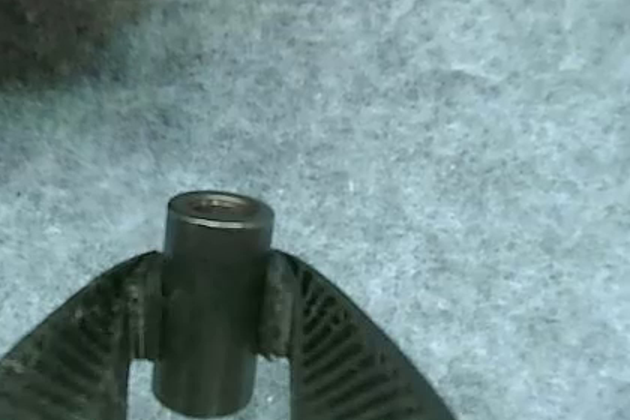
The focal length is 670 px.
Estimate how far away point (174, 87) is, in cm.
15.0
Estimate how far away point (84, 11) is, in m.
0.15
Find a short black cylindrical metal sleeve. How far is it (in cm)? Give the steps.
Position in the image: (216, 233)
Edges: (195, 416), (227, 192)
Size in the image = sqrt((227 - 195)**2 + (416 - 192)**2) = 226 px
Actual size ~ 3.9 cm
Distance = focal length * actual size / size in the image = 670 * 3.9 / 226 = 11.6 cm
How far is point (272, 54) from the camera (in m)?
0.15
